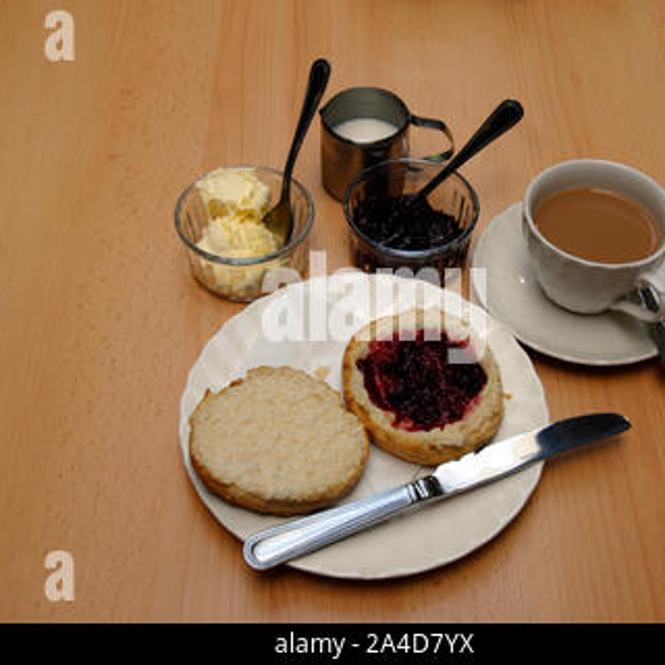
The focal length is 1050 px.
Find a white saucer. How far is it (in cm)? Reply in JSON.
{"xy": [566, 325], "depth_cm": 59.2}
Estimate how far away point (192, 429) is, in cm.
53.0
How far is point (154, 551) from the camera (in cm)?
52.2
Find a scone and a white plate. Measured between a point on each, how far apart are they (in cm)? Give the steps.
Scone: at (277, 443), depth ≈ 52.6 cm
White plate: at (381, 468), depth ≈ 53.8 cm
Gap across the image ≈ 5.4 cm
Depth gap = 53.8 − 52.6 = 1.2 cm
Total distance = √(gap across the image² + depth gap²) = √(5.4² + 1.2²) = 5.5 cm
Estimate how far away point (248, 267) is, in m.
0.588
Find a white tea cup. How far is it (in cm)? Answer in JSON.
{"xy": [595, 275], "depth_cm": 55.6}
